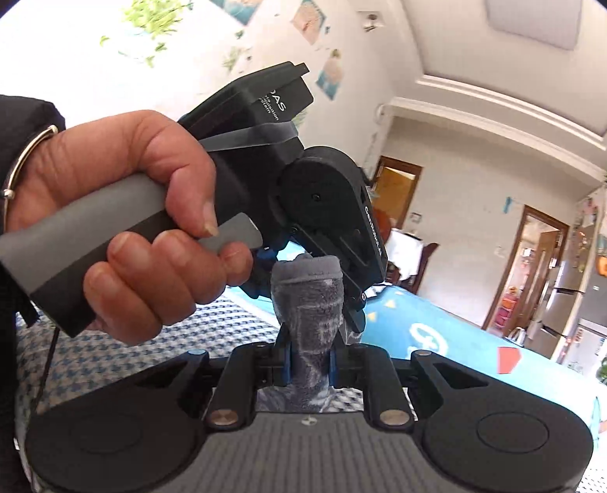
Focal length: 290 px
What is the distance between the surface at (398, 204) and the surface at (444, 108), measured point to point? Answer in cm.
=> About 179.2 cm.
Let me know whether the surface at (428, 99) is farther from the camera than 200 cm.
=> Yes.
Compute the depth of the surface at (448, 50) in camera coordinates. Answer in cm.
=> About 210.5 cm.
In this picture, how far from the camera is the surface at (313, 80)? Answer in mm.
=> About 1950 mm.
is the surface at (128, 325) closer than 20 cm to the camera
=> Yes.
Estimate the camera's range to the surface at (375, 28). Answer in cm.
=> About 204.6 cm.
